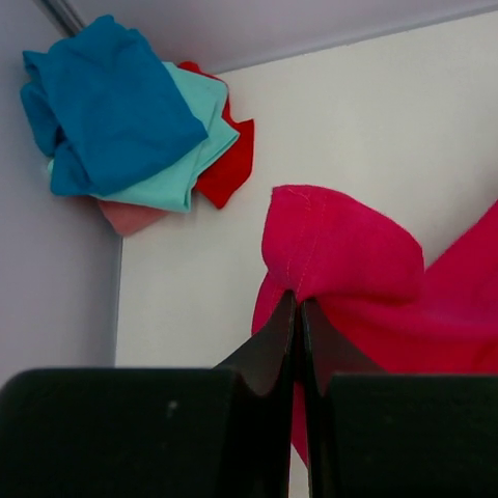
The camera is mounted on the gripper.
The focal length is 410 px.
Question: What is the distance between the camera and the cloth seen at <105, 108>?
Answer: 19.1 in.

Question: Looking at the picture, what's the actual width of the cloth seen at <105, 108>?
Answer: 7.0 in.

